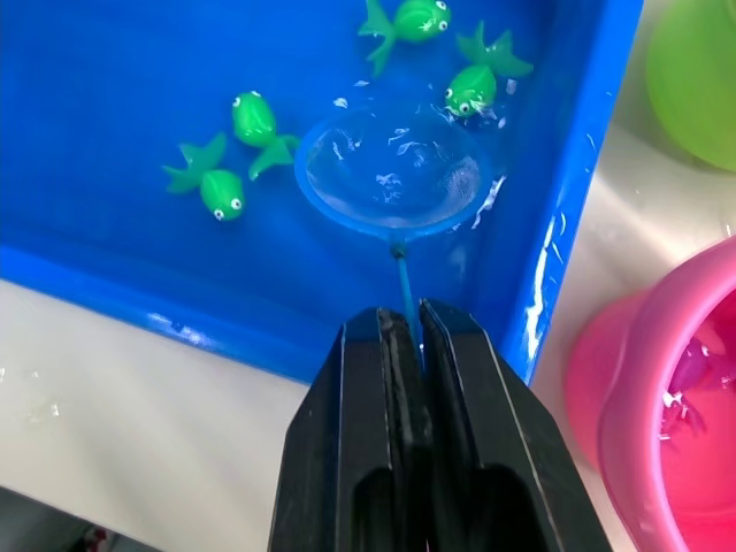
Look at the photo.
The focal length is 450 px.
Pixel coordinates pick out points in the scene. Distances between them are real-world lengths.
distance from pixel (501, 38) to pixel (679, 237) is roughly 11.5 centimeters
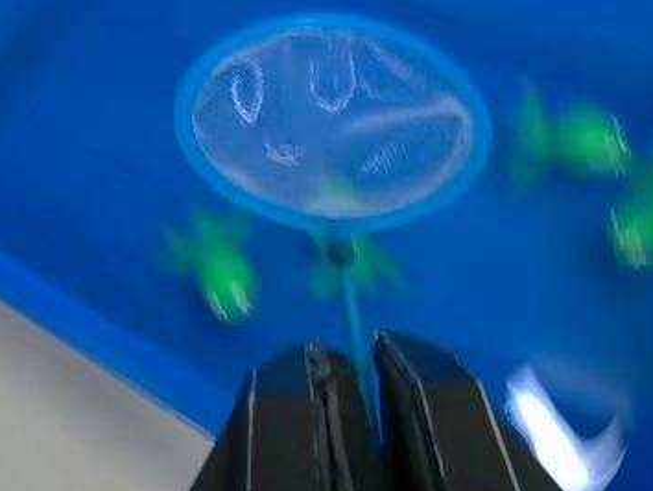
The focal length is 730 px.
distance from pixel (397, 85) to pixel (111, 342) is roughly 11.1 centimeters
